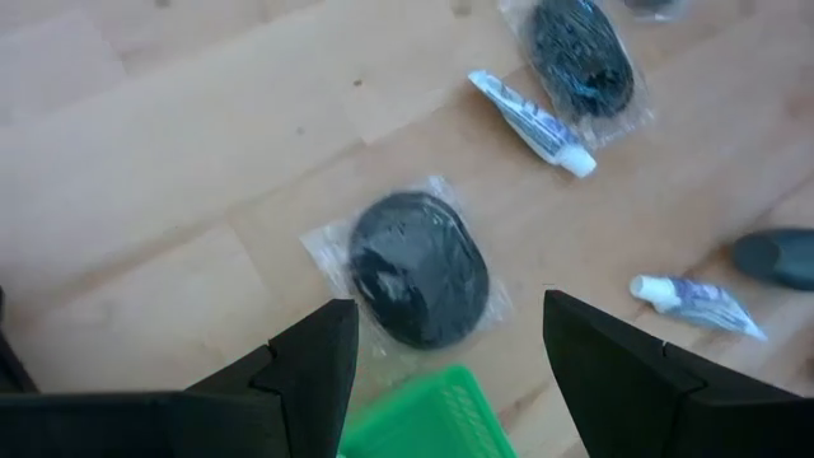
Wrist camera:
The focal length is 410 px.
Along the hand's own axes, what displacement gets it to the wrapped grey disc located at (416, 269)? Left by 0.3 inches, down by 1.9 inches and forward by 5.1 inches.
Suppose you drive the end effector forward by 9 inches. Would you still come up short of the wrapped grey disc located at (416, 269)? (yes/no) No.
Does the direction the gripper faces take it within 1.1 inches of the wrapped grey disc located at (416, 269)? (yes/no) No.
